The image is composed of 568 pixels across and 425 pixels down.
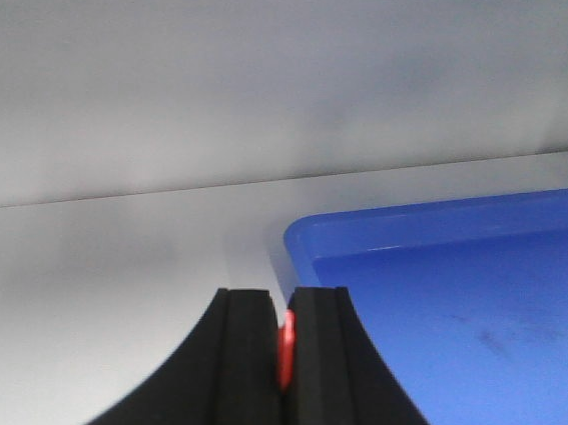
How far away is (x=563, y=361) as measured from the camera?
1.079ft

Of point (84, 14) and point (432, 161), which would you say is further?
point (432, 161)

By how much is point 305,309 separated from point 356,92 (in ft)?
1.465

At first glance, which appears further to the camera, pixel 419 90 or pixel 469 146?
pixel 469 146

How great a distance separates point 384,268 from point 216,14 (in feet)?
0.896

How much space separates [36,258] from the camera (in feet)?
1.375

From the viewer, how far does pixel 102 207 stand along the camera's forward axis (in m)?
0.489

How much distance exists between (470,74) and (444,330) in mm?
320

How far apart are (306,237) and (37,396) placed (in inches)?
8.52

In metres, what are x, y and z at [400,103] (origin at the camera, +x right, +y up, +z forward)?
(0.128, 0.121, 0.542)

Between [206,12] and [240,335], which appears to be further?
[206,12]

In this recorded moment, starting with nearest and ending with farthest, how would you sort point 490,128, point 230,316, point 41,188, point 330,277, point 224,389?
1. point 224,389
2. point 230,316
3. point 330,277
4. point 41,188
5. point 490,128

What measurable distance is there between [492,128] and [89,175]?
45.8cm

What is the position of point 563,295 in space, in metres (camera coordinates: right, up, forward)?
(0.215, -0.064, 0.384)

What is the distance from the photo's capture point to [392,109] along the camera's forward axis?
543 mm

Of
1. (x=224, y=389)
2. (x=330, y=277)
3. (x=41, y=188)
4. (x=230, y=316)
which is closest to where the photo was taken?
(x=224, y=389)

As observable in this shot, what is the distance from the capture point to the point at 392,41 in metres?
0.504

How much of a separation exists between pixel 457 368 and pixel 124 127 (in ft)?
1.185

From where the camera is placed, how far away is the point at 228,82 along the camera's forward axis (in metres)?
0.484

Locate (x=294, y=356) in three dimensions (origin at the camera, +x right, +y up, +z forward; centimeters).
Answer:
(0.2, -2.7, 9.4)

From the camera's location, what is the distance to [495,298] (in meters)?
0.380

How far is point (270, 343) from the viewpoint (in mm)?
99

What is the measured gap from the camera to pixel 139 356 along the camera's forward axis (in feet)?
1.088
